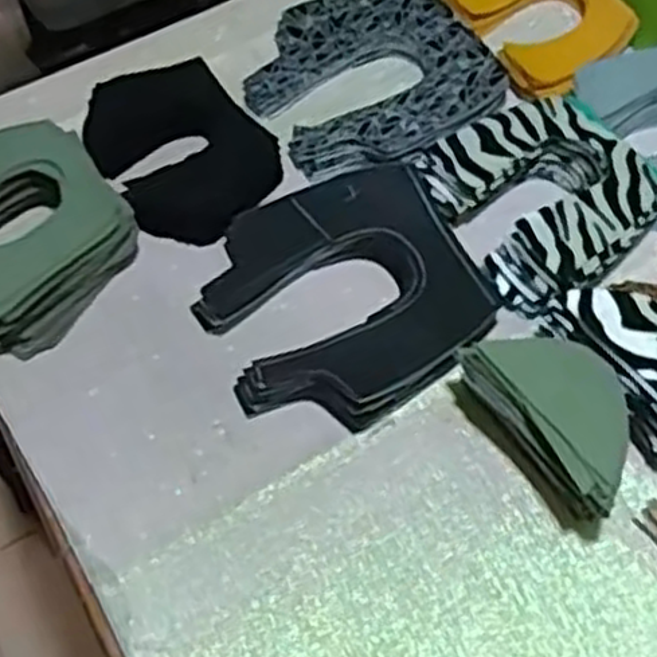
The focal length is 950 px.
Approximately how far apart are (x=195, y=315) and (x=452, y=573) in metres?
0.26

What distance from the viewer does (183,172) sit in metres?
0.75

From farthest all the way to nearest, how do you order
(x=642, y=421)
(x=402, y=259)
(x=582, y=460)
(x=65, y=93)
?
1. (x=65, y=93)
2. (x=402, y=259)
3. (x=642, y=421)
4. (x=582, y=460)

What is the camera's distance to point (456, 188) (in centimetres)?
70.2

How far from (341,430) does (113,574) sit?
17.4cm

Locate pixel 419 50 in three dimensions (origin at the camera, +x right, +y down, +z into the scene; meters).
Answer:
(0.077, -0.235, 0.805)

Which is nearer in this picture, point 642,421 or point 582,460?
point 582,460

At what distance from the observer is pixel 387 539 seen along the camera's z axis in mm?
608

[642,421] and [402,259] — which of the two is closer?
[642,421]

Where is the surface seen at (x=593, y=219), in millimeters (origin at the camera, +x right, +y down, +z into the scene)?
(184, -76, 663)

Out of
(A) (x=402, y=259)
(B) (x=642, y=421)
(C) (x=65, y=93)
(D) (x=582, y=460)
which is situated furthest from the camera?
(C) (x=65, y=93)

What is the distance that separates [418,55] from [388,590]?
0.45m

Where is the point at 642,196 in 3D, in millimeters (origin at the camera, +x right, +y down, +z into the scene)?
(226, -95, 685)

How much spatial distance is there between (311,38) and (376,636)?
50.2cm

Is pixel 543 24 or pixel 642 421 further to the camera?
pixel 543 24

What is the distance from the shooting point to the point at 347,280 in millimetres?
698

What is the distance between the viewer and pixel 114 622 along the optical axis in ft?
1.90

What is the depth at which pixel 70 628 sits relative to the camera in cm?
130.2

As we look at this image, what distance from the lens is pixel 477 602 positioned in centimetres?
58.4

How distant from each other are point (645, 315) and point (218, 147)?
356 millimetres

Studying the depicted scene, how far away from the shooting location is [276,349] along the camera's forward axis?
669 mm

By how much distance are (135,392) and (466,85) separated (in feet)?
1.19

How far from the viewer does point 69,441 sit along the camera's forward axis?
64.7cm
